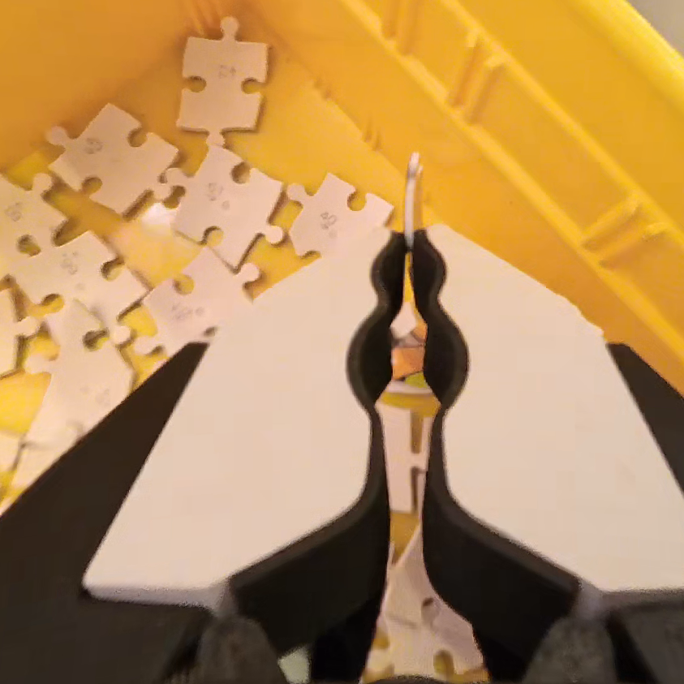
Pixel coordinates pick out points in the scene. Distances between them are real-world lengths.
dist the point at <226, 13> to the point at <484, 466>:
18.2 cm
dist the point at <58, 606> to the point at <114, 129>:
16.7 cm
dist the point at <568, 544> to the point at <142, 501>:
4.6 cm
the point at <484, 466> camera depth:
7.6 cm
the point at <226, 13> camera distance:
20.3 cm
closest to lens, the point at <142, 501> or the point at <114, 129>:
the point at <142, 501>
